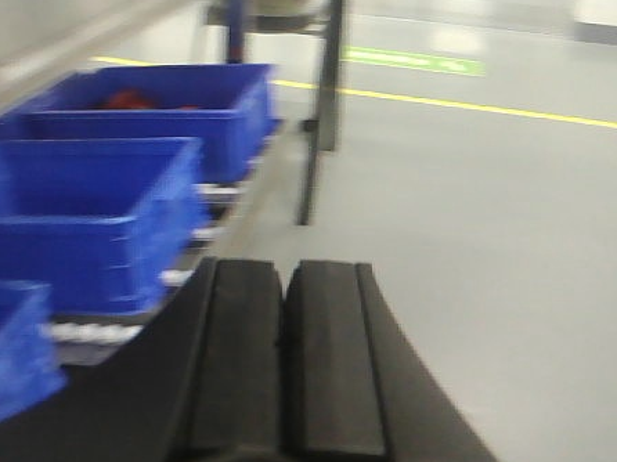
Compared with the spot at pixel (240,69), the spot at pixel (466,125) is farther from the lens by 1.40 meters.
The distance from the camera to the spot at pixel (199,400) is 0.09 meters.
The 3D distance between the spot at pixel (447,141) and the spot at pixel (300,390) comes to 2.61 meters.
